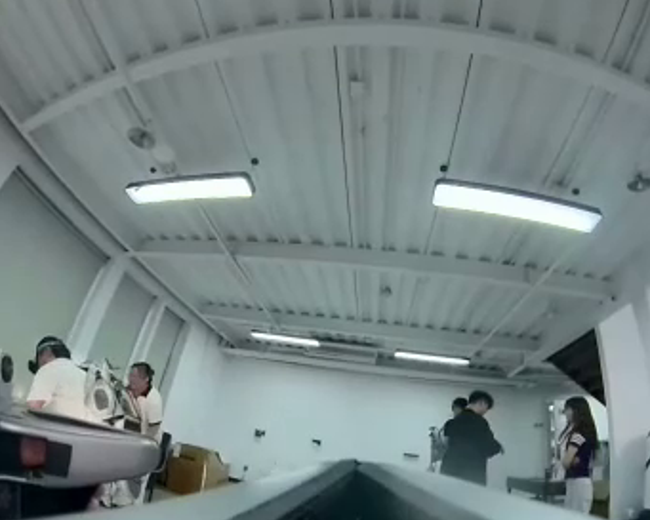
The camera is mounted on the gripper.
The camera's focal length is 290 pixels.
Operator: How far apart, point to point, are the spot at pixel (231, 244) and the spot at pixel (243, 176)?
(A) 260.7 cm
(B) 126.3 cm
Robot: (B)
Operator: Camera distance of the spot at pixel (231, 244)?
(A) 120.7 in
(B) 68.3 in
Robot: (A)
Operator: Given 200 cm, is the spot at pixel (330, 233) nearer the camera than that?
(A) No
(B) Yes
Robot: (A)
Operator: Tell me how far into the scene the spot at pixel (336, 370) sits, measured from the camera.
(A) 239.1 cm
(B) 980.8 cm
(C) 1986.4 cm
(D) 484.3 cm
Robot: (D)
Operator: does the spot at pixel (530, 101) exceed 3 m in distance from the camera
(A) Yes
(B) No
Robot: (B)
